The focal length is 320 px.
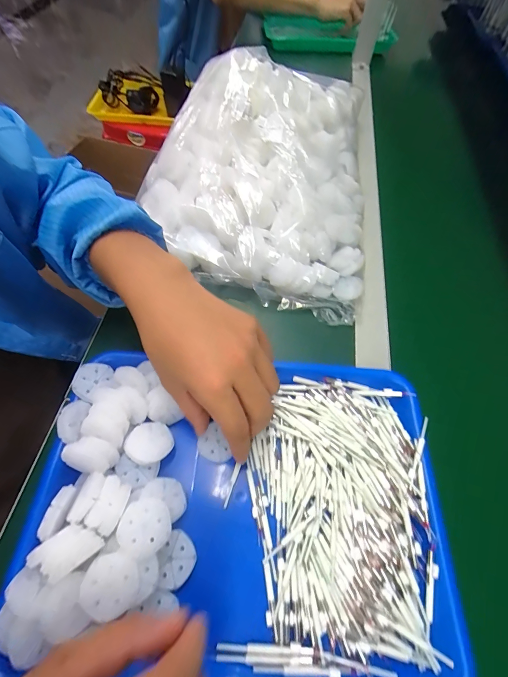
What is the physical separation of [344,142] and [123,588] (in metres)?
0.592

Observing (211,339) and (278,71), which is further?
(278,71)

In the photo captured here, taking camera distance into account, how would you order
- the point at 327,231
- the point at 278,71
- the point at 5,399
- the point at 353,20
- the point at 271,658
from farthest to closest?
the point at 353,20
the point at 278,71
the point at 327,231
the point at 5,399
the point at 271,658

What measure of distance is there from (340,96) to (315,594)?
0.636 m

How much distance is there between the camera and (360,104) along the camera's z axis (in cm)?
52.3

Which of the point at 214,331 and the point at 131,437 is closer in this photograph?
the point at 214,331

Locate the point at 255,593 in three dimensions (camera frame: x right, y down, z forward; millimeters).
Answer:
(1, 201, 249)

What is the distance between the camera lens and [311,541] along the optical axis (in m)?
0.257

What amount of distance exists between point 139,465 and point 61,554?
0.079m

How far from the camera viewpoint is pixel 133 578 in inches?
9.01

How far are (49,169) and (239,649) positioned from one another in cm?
42.9

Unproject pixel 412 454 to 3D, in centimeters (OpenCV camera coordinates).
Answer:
(14.3, 10.5, 28.6)

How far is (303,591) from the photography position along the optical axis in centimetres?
24.6

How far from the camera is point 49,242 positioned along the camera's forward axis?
0.903 ft

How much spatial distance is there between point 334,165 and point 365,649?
1.730ft

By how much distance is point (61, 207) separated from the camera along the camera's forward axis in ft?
0.895

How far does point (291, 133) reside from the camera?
439mm

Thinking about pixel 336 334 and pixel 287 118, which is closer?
pixel 336 334

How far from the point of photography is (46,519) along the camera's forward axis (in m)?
0.232

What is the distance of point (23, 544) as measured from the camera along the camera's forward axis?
0.235 metres

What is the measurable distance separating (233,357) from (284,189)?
0.284 m

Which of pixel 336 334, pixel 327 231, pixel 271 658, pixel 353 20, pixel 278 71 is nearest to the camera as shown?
pixel 271 658

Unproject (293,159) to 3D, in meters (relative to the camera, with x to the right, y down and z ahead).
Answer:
(0.053, -0.238, 0.420)
